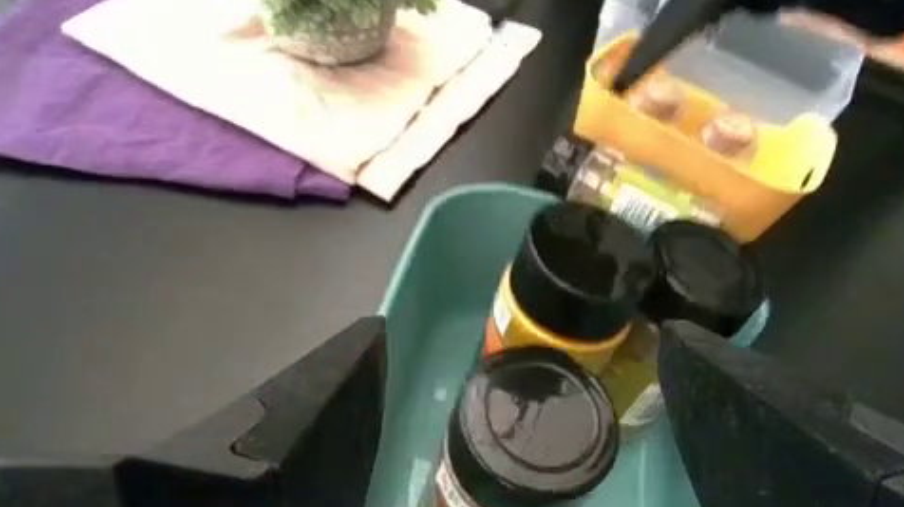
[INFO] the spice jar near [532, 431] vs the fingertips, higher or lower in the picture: Lower.
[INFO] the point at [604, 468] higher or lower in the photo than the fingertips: Lower.
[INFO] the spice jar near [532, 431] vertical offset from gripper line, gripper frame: Down 4.8 centimeters.
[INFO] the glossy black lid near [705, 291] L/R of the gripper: Right.
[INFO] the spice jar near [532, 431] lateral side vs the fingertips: Right.
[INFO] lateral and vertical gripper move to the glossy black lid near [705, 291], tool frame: Right 7.6 centimeters / down 3.2 centimeters.
